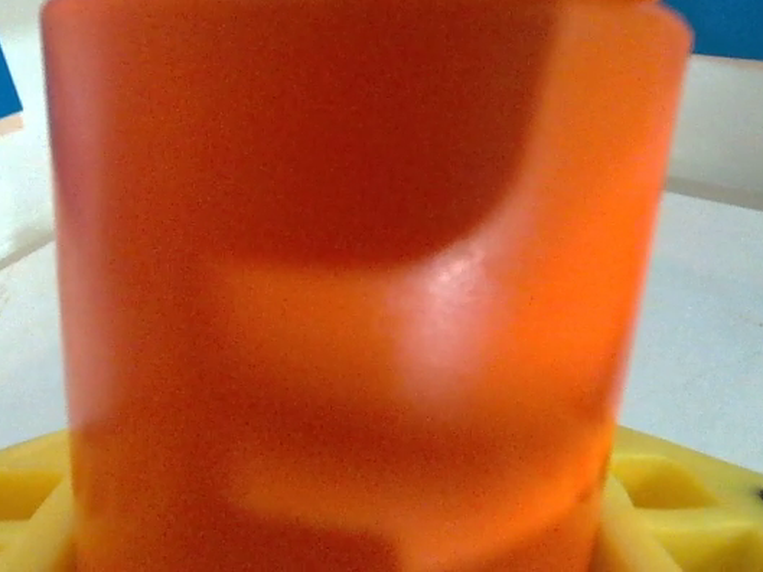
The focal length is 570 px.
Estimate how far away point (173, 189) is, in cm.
4.7
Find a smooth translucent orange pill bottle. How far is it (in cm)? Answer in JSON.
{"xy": [362, 111], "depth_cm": 4.4}
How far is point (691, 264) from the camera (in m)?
0.484
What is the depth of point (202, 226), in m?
0.047
